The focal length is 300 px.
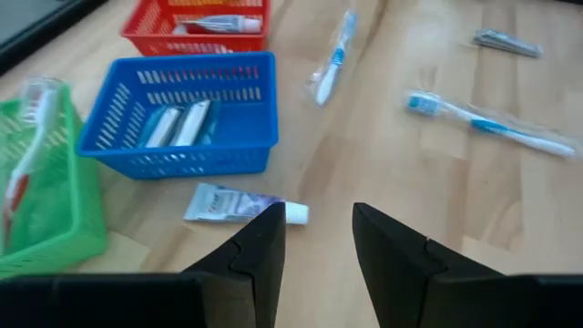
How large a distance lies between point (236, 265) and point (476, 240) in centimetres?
24.3

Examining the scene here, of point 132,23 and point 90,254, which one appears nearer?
point 90,254

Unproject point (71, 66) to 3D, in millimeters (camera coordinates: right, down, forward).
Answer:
(-272, -123, 357)

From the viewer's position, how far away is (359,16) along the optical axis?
414mm

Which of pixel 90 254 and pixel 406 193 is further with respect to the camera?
pixel 406 193

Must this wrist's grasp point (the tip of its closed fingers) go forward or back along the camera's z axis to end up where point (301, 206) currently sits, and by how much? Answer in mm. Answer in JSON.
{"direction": "forward", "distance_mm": 126}

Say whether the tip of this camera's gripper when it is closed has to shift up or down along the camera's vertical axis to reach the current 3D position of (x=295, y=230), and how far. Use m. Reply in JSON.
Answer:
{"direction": "down", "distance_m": 0.033}

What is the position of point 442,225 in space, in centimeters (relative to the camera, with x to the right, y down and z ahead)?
(12.4, 4.9, 24.6)

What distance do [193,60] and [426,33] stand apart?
1.010ft

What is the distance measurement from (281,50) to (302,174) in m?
0.18

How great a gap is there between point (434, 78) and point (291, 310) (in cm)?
29.8

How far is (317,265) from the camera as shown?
0.747ft

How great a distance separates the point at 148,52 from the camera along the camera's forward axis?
31.6 cm

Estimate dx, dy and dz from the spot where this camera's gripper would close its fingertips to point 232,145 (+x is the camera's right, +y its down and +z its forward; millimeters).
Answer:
(-56, -35, 112)

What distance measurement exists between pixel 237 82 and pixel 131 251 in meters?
0.18

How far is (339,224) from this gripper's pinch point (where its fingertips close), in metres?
0.14

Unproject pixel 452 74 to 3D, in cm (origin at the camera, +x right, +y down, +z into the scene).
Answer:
(18.9, -11.0, 34.9)

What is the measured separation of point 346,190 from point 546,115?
24.4 centimetres

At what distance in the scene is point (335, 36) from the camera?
15.30 inches

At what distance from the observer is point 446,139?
295 millimetres

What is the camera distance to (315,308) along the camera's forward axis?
211 mm

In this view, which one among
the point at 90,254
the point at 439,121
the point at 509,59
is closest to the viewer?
the point at 90,254

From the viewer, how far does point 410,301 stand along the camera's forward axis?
0.07 meters

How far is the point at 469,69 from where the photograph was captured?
35.4 cm

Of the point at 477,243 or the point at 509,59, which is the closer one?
the point at 477,243

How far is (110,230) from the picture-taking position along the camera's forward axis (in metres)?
0.24

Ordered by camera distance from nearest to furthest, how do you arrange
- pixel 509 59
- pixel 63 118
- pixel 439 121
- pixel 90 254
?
1. pixel 90 254
2. pixel 63 118
3. pixel 439 121
4. pixel 509 59
